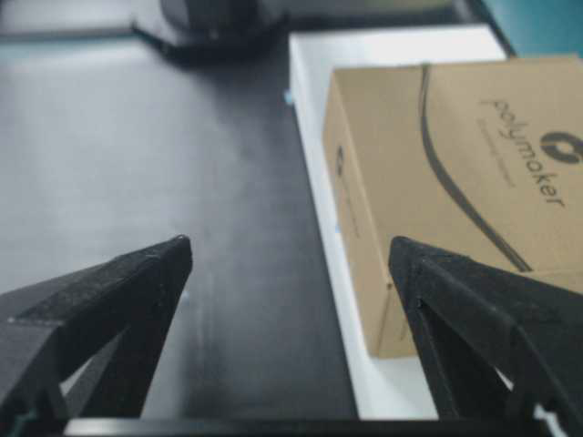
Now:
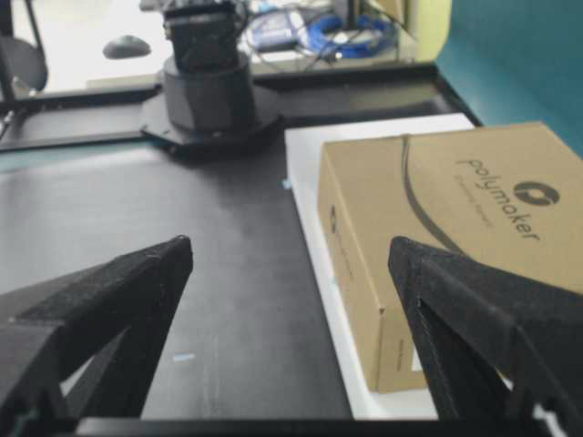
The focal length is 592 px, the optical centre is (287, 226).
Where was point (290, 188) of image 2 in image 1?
[292, 104]
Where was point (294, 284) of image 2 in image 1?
[293, 218]
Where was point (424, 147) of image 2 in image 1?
[445, 81]
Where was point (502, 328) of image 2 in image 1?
on the gripper
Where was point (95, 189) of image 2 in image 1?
[81, 94]
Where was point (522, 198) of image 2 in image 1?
[549, 153]
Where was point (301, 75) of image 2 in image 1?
out of view
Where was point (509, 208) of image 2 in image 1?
[534, 164]
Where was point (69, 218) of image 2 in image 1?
[54, 127]
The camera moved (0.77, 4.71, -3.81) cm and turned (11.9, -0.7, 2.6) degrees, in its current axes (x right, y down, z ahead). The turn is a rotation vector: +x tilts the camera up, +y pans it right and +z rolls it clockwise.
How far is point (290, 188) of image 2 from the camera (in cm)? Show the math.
Match in image 1: (292, 104)
Lens distortion: small
Without the rotation = (292, 104) rotated by (-11.9, 0.7, -2.6) degrees = (296, 228)
Disparity in y = 228 − 188 = 40 px
Pixels from centre = 228 − 226 = 2 px
Depth = (focal length × move down − pixels from centre × move ahead) / disparity = (592 × 4.71 − 2 × (-3.81)) / 40 = (2788.32 − (-7.62)) / 40 = 2795.94 / 40 = 69.9 cm
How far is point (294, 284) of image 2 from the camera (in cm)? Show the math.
Match in image 1: (293, 218)
Lens distortion: small
Without the rotation = (293, 218) rotated by (-11.9, 0.7, -2.6) degrees = (303, 342)
Disparity in y = 342 − 284 = 58 px
Pixels from centre = 342 − 226 = 116 px
Depth = (focal length × move down − pixels from centre × move ahead) / disparity = (592 × 4.71 − 116 × (-3.81)) / 58 = (2788.32 − (-441.96)) / 58 = 3230.28 / 58 = 55.7 cm
